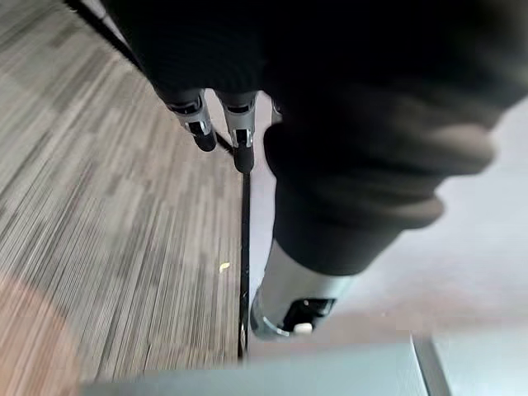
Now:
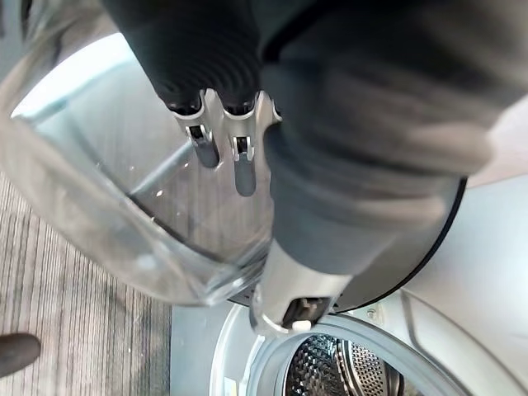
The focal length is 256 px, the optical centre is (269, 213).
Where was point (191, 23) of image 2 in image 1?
on the gripper
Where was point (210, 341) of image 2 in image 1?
out of view
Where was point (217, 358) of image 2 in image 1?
out of view
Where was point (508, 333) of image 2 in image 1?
out of view
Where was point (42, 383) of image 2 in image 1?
out of view
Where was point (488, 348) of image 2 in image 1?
out of view
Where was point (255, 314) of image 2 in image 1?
on the gripper
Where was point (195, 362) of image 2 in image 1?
out of view
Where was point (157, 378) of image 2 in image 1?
out of view
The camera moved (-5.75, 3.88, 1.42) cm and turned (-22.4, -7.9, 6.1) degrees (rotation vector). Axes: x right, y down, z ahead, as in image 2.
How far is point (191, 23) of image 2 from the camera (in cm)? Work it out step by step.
Match in image 1: it moves with the camera, so can't triangulate
Estimated depth: about 6.0 cm
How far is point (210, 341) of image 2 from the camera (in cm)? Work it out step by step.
Match in image 1: out of view, so can't triangulate
Estimated depth: about 46.5 cm
